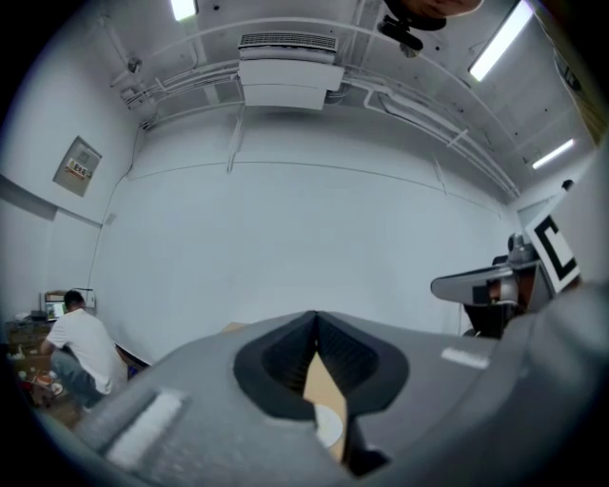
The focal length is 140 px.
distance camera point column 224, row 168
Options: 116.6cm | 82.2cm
116.6cm
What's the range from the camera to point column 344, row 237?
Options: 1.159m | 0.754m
1.159m
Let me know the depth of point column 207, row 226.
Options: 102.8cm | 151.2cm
102.8cm
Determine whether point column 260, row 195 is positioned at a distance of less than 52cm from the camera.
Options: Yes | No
No
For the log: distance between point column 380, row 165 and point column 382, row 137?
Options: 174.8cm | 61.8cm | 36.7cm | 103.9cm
61.8cm
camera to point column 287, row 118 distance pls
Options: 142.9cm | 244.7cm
142.9cm
